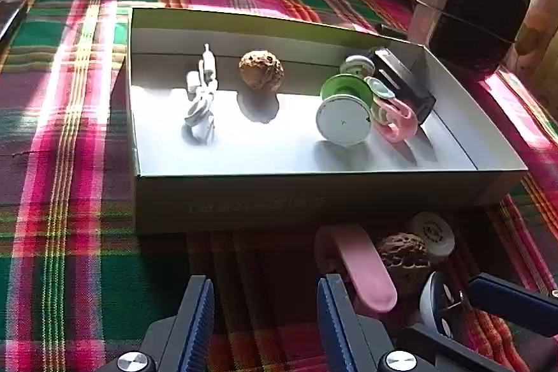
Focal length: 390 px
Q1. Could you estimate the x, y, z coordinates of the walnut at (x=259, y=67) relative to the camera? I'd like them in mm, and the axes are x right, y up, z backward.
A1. (-3, 71, -230)

